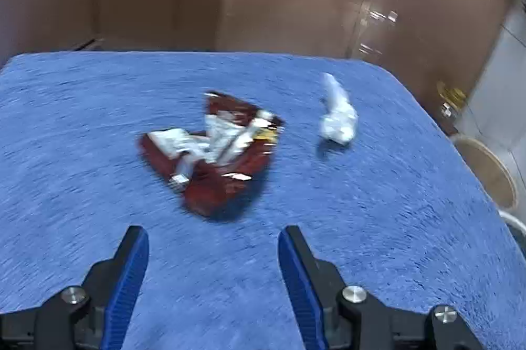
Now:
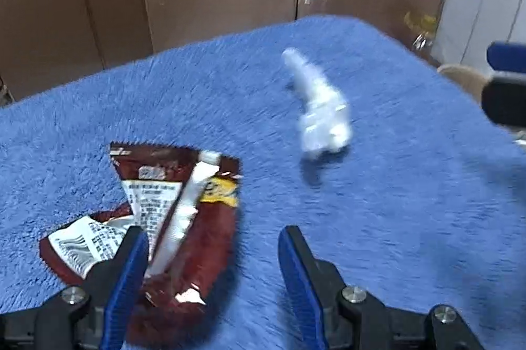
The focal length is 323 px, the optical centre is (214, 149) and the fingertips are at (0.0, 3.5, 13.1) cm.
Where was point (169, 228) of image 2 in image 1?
[230, 148]
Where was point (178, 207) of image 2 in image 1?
[238, 138]
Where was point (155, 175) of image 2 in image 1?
[227, 117]
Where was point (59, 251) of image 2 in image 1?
[155, 142]
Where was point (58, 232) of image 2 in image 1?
[156, 132]
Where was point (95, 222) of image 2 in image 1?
[185, 133]
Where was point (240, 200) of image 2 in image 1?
[273, 152]
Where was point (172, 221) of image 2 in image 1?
[233, 144]
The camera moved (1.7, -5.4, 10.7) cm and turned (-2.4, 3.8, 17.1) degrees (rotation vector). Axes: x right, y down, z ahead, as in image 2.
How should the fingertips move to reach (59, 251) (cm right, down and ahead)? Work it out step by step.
Match in image 1: (155, 142)
Lens distortion: too large to triangulate
Estimated depth ≈ 14.9 cm
Right of the camera ≈ -8.1 cm
Down from the camera ≈ 5.4 cm
From the fingertips = (right, down, depth) - fingertips = (-8.1, 5.4, 14.9) - (0.0, 3.5, 13.1) = (-8.1, 1.9, 1.8) cm
Would closing now pinch that exact spot? no
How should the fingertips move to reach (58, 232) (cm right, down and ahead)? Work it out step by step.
Match in image 1: (156, 132)
Lens distortion: too large to triangulate
Estimated depth ≈ 15.9 cm
Right of the camera ≈ -8.6 cm
Down from the camera ≈ 4.6 cm
From the fingertips = (right, down, depth) - fingertips = (-8.6, 4.6, 15.9) - (0.0, 3.5, 13.1) = (-8.6, 1.1, 2.8) cm
Would closing now pinch that exact spot? no
